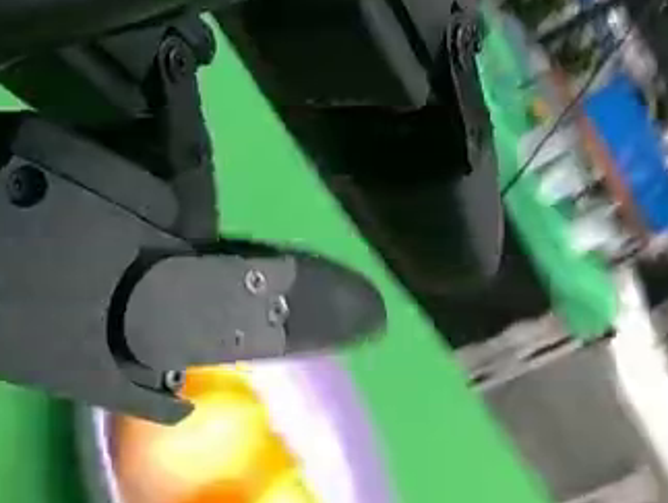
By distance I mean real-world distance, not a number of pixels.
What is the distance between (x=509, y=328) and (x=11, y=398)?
3.232 feet

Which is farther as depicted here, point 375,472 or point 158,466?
point 375,472

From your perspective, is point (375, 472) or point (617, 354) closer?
point (375, 472)

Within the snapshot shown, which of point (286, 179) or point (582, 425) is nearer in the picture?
point (286, 179)

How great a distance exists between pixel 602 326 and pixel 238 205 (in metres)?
0.808

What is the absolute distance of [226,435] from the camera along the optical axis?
28.5cm

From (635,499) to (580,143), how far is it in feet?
2.109

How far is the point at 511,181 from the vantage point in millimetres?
1085

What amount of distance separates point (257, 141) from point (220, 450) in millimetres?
296

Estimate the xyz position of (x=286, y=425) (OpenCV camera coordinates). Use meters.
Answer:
(-0.022, 0.082, 0.398)

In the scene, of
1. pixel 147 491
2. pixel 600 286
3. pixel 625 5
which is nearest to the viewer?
pixel 147 491

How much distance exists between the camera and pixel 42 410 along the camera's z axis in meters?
0.278

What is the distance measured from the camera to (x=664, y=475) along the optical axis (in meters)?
1.379

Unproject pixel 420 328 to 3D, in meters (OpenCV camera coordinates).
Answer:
(0.068, 0.059, 0.642)

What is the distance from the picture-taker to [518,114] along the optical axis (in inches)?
48.87

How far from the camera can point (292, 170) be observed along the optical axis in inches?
22.55

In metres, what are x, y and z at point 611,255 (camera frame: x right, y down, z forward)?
(0.417, 0.006, 1.220)

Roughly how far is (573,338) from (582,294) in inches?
3.37

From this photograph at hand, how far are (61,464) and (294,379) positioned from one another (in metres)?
0.163

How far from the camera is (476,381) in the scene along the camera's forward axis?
1237 millimetres

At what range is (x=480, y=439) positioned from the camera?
64.2 cm

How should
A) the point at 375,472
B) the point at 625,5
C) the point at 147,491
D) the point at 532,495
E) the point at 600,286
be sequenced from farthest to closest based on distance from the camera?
the point at 625,5 → the point at 600,286 → the point at 532,495 → the point at 375,472 → the point at 147,491

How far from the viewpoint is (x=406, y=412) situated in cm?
53.7
